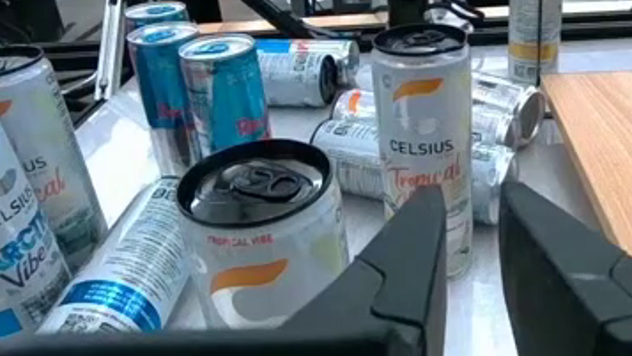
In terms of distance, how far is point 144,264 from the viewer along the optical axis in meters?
0.352

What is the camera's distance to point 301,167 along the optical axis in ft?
0.715

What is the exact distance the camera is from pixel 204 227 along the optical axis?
0.195 meters

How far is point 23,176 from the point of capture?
33.6cm

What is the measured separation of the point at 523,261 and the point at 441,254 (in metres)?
0.014

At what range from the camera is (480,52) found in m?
0.724

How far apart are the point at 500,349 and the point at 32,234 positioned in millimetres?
261

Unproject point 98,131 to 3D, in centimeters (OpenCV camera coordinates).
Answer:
(-22.4, -5.0, 64.7)

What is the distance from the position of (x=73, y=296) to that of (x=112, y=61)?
473 mm

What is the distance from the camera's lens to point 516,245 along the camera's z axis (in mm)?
88

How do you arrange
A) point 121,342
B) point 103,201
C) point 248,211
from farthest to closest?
point 103,201 > point 248,211 > point 121,342

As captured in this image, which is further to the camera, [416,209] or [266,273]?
[266,273]

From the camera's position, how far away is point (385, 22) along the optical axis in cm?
83.0

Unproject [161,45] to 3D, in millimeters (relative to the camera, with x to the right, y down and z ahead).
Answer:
(-109, -97, 434)

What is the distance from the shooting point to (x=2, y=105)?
1.138 feet

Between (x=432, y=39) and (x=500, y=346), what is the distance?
0.580ft

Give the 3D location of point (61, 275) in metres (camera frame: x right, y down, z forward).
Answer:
(-0.142, 0.054, 0.362)

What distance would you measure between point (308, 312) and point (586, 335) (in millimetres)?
31

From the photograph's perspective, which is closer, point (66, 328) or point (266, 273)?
point (266, 273)

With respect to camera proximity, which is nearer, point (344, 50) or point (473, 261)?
point (473, 261)

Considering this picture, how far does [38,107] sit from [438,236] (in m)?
0.331

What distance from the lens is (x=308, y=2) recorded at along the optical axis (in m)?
2.314

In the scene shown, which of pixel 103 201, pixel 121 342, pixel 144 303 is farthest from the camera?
pixel 103 201
